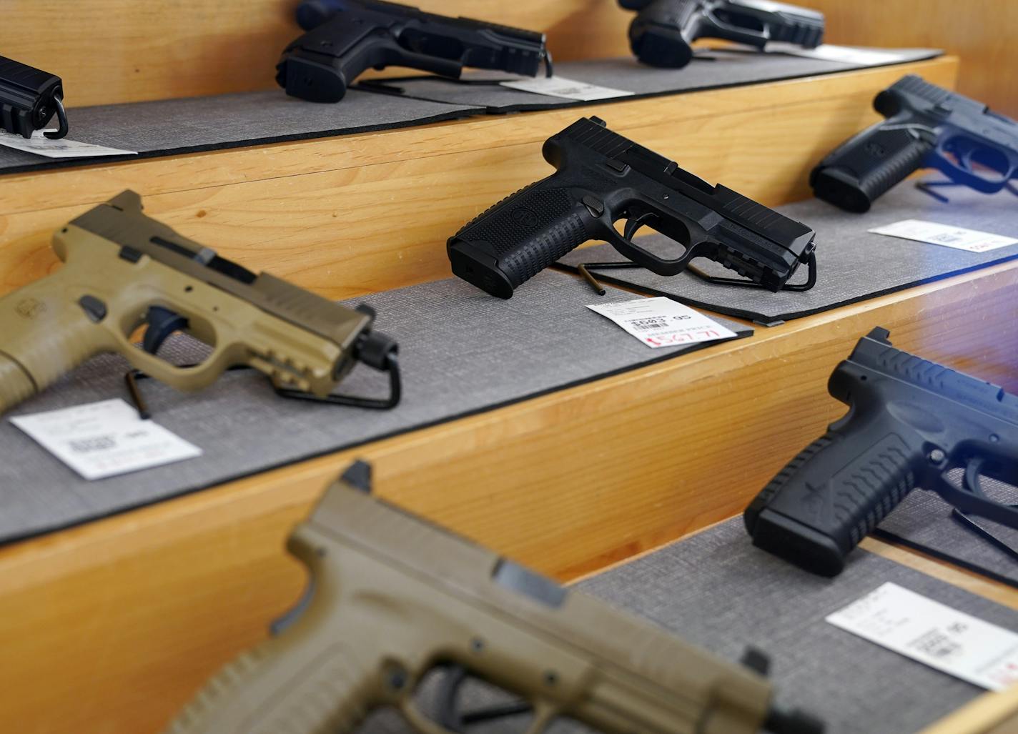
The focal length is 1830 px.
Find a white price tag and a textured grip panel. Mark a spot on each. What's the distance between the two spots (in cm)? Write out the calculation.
White price tag: at (104, 439), depth ≈ 71.8 cm
Textured grip panel: at (831, 498), depth ≈ 77.8 cm
Offset in the image plane ≈ 29.7 cm
Depth offset = 77.8 − 71.8 = 6.0 cm
Distance = √(offset in the image plane² + depth offset²) = √(29.7² + 6.0²) = 30.3 cm
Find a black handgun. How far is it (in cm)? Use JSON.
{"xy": [630, 196], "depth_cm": 91.3}
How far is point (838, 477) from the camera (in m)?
0.784
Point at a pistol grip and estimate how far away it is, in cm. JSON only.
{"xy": [281, 695], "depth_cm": 62.2}
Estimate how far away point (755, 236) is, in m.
0.906
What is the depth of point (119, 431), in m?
0.726
